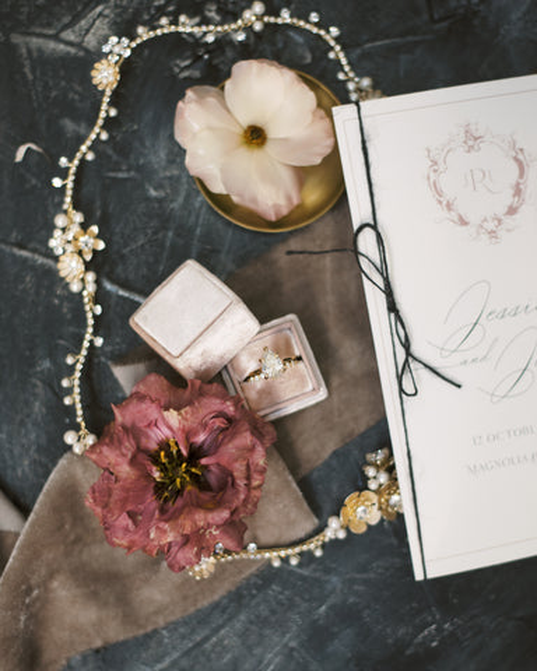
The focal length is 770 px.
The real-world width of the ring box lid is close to 0.04 meters.
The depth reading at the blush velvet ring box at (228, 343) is 0.31 meters.
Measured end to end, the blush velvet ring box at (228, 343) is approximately 0.08 meters.
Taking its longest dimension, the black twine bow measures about 0.07 meters.
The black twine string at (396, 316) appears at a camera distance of 0.31 meters.
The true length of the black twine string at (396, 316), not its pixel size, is 0.20 meters.
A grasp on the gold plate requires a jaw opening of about 0.07 meters.
